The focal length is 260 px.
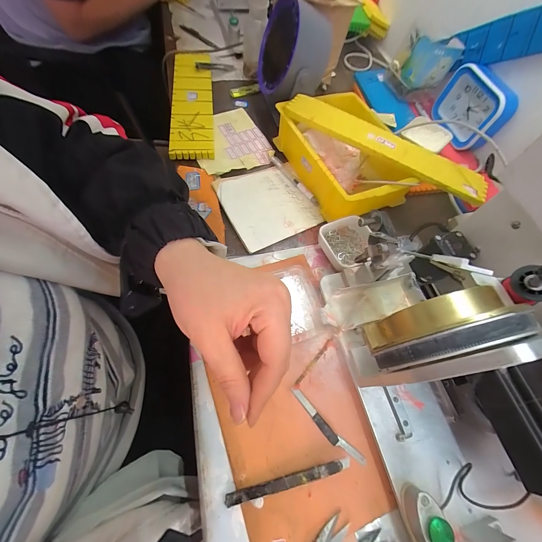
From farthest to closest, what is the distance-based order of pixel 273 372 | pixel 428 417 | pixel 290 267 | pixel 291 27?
pixel 291 27, pixel 290 267, pixel 428 417, pixel 273 372

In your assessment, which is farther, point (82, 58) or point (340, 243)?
point (82, 58)

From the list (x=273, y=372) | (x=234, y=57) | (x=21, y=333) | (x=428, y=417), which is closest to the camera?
(x=273, y=372)

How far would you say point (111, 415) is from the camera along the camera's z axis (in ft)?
0.920

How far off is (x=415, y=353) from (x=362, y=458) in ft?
0.637

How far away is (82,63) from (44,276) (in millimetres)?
784

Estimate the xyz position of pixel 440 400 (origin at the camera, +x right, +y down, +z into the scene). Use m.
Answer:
(0.208, 0.159, 0.317)

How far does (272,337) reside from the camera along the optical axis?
162 millimetres

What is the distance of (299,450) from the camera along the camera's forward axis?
29.7 centimetres

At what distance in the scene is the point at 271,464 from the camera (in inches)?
11.35

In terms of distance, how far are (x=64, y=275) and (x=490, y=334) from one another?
33.5 cm

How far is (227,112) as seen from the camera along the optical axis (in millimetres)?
561

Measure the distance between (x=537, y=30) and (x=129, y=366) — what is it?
0.822 metres

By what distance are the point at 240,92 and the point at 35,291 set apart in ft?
2.018

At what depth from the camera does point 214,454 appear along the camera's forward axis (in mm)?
290

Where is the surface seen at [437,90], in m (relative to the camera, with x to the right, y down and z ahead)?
(0.373, -0.405, 0.580)

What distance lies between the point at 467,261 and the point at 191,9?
947 millimetres

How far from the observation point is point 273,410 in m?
0.313

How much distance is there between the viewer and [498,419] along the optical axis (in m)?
0.247

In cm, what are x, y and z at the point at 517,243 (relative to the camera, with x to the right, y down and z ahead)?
(26.8, -3.0, 28.2)

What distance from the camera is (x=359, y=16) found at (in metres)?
0.640

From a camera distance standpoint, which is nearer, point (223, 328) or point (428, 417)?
point (223, 328)
